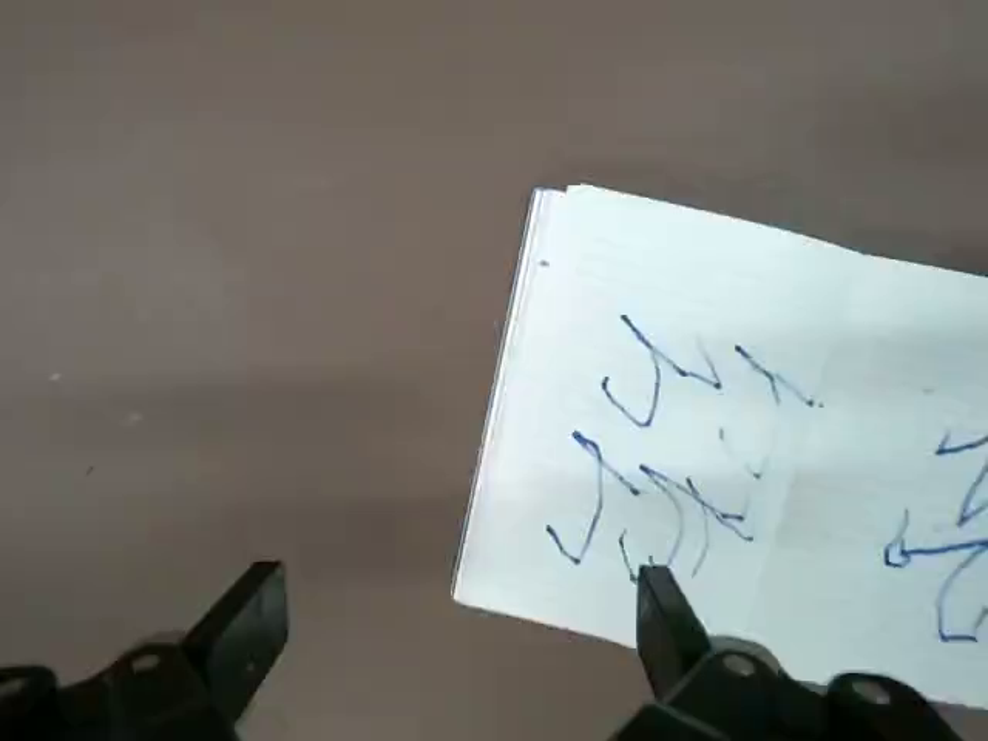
Input: pos of the notebook relative to cam, x right, y down, z forward, in m
Output: (0.117, 0.012, 0.283)
Input: Provide the 3D position vector of the page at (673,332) in the camera's frame, axes x right, y down, z forward, in m.
Output: (0.083, -0.022, 0.281)
